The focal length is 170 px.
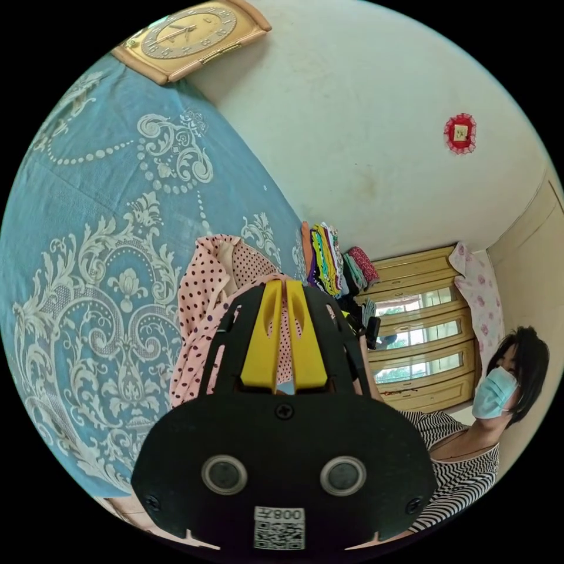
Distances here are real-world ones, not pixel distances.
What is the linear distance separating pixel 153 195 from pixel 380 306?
7.064ft

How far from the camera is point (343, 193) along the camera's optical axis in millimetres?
907

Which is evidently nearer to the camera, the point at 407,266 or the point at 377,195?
the point at 377,195

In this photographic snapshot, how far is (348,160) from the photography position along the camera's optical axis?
2.200ft

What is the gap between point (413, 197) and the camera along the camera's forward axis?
2.838 feet

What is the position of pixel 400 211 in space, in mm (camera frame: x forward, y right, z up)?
(1038, 929, 605)

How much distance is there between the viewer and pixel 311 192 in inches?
35.38

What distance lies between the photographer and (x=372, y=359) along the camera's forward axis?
1719 mm

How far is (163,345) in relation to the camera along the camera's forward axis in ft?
0.73

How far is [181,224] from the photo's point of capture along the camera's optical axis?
293mm

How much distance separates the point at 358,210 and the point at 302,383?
4.211 ft

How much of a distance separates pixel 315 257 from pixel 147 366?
100.7 centimetres

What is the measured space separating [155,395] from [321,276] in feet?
3.09

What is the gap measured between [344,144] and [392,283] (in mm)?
1664

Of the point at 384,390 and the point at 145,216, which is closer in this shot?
the point at 145,216

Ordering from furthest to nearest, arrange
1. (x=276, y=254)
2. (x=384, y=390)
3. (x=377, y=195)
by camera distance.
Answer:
1. (x=384, y=390)
2. (x=377, y=195)
3. (x=276, y=254)

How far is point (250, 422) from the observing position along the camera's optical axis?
4.3 cm

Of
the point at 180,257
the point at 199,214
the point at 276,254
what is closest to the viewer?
the point at 180,257

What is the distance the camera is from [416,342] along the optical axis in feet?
4.84

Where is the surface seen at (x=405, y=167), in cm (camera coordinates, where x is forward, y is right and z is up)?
(65.0, 71.4, 69.9)

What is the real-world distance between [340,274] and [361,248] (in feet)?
2.99

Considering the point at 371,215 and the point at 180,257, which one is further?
the point at 371,215

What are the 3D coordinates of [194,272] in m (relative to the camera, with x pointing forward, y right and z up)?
(0.294, -0.173, 0.029)
